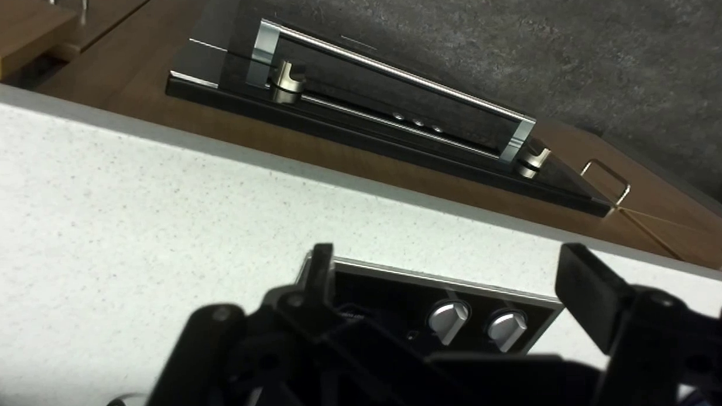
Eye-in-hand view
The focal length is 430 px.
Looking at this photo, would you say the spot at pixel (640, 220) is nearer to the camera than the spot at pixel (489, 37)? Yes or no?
Yes.
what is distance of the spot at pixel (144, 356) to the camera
0.404m.
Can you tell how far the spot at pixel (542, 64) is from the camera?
1.272m.
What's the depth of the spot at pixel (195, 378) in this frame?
0.088m.
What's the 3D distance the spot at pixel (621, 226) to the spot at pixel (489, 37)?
0.757m.
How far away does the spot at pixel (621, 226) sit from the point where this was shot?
0.617m.
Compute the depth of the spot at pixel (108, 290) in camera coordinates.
0.355m.
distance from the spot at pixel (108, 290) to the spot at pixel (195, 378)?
0.321m.
